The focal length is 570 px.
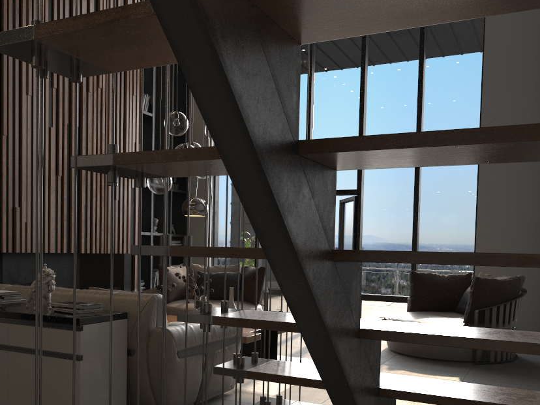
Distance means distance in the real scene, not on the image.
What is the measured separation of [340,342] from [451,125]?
7460 millimetres

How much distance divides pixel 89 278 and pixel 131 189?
1.42 m

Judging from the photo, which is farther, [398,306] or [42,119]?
[398,306]

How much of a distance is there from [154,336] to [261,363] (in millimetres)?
1413

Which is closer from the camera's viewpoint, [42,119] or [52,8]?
[42,119]

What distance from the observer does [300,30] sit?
1.14 meters

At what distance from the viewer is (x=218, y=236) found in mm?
9880

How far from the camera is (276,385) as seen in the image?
174 inches

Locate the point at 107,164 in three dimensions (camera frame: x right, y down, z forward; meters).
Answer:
(-0.40, -0.09, 1.42)

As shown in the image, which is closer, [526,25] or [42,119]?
[42,119]

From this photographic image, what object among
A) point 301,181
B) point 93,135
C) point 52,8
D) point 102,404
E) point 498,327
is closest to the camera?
point 301,181

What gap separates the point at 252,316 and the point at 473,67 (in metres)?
7.45

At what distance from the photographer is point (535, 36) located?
7753 millimetres

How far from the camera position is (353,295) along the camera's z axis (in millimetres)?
1532

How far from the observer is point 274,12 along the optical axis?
3.48 ft

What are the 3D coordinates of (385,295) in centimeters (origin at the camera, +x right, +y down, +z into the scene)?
(175, 140, 855)

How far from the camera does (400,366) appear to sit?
17.8 ft

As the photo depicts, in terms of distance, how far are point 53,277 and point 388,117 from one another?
20.9 ft

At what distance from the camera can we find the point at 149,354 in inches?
133

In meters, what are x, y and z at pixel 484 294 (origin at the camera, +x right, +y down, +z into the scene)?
(2.16, 0.93, 5.71)

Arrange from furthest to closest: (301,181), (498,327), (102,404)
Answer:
(498,327) → (102,404) → (301,181)

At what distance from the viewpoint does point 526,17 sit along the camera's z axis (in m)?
7.83

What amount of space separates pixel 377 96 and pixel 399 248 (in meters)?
2.29
